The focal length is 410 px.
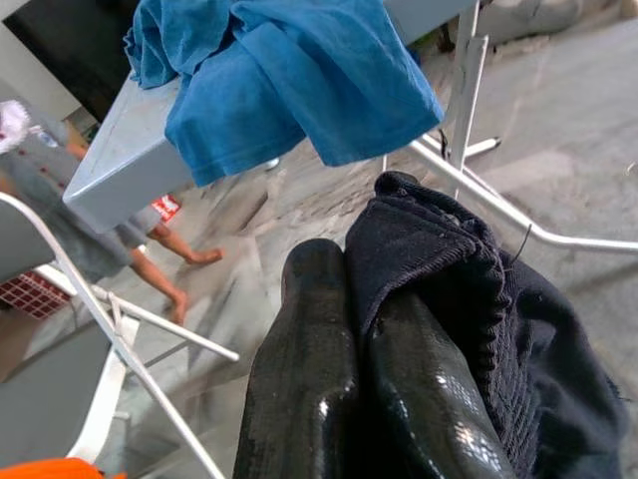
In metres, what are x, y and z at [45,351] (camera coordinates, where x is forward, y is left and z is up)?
(0.925, 0.641, -0.264)

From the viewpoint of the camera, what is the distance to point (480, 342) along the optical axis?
7.7 centimetres

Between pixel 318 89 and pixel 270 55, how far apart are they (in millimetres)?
41

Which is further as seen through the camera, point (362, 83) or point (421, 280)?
point (362, 83)

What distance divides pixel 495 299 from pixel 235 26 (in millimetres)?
349

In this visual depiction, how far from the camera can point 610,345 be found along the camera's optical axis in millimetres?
759

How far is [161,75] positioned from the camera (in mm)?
475

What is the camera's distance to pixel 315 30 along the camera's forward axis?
11.25 inches

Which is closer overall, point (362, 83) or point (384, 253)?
point (384, 253)

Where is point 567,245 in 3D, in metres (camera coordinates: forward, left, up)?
(0.809, -0.492, -0.017)

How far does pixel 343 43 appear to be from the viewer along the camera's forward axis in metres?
0.286

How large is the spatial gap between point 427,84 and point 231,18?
0.181 m

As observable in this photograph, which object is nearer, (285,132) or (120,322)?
(285,132)

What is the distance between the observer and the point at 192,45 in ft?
1.244

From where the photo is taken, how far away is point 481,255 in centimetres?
7.3

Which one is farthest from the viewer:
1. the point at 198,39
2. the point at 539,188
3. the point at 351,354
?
the point at 539,188

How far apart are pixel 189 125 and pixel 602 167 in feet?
3.513

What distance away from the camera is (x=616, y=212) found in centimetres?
91.4

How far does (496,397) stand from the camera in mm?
86

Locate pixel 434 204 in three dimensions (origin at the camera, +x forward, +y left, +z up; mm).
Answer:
(90, -25, 7)

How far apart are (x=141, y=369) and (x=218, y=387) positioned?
380 millimetres

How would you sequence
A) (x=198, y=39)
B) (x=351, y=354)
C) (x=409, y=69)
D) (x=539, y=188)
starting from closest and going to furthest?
(x=351, y=354)
(x=409, y=69)
(x=198, y=39)
(x=539, y=188)
